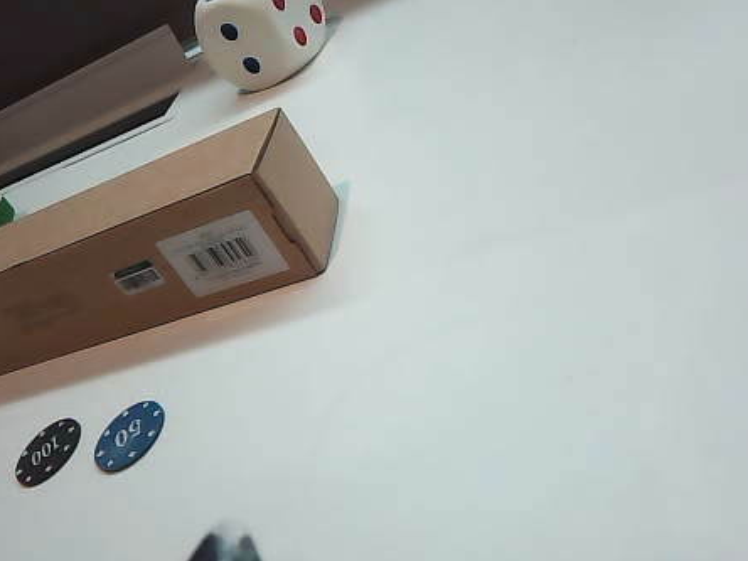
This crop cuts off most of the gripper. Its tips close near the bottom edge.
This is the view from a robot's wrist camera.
how far r the fingers from the box at (219, 223)
Tell me briefly.
About 28.4 centimetres.
what's the side-to-side gap from the fingers to the blue chip at (133, 430)
Tell me briefly.
About 7.4 centimetres left.
What's the distance between the gripper's fingertips and the black chip at (51, 447)? Tell me briefly.
approx 32.6 centimetres
How far must I push the gripper forward so the fingertips line up with the blue chip at (133, 430)? Tell me briefly.
I'd say 19.8 centimetres.
